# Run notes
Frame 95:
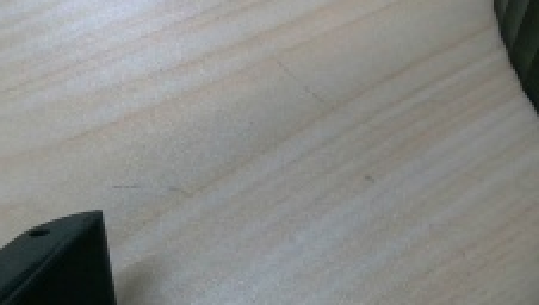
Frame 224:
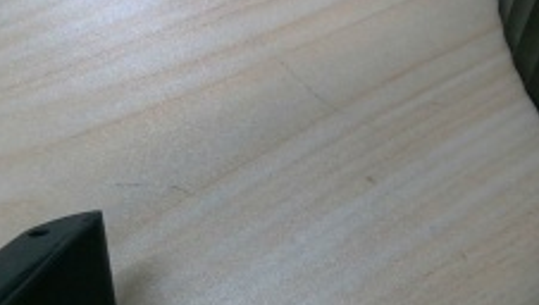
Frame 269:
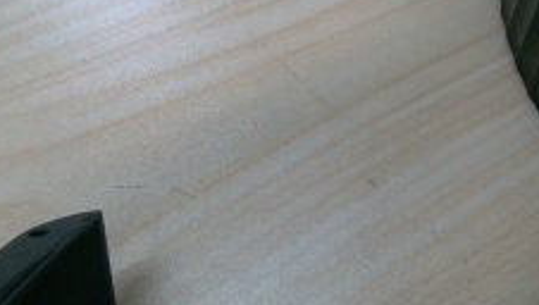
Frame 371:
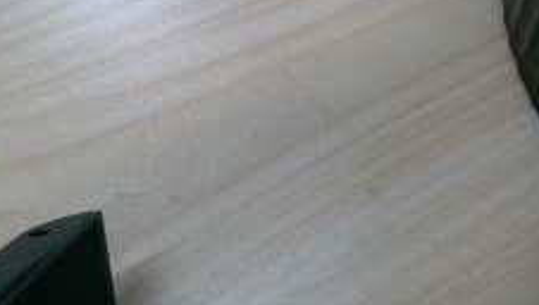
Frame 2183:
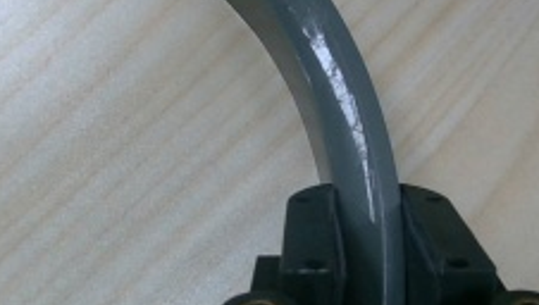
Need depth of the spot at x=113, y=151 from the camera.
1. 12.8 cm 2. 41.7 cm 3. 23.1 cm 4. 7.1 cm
1
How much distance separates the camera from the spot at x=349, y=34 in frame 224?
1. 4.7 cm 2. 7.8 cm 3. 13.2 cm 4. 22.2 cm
3
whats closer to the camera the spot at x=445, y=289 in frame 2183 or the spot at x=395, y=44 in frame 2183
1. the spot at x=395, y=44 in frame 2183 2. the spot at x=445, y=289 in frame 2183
2
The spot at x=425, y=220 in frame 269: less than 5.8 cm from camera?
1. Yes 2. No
2
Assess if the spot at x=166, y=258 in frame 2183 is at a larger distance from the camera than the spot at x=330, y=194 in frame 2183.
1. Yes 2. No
1
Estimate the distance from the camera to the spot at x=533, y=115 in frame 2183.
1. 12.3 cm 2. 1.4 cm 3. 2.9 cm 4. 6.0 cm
1
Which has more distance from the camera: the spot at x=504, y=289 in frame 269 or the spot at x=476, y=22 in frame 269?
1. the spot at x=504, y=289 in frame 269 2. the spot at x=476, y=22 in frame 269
2
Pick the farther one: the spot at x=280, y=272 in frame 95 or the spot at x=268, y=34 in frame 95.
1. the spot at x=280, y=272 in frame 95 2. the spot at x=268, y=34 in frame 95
2
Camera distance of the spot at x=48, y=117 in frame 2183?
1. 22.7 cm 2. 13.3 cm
2
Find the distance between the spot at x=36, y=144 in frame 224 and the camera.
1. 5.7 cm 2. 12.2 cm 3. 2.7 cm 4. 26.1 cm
2
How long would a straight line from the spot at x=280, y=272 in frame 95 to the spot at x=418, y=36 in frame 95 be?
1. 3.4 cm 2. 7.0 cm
2
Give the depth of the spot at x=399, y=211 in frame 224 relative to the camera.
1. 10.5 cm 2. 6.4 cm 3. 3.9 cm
1
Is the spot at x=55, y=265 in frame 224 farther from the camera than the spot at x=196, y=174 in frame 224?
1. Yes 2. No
2
